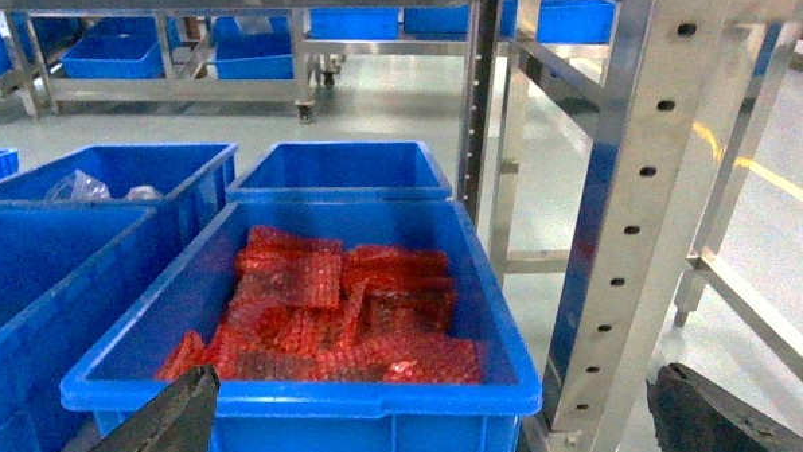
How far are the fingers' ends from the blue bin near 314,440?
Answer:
The fingertips are 322 mm from the blue bin near 314,440.
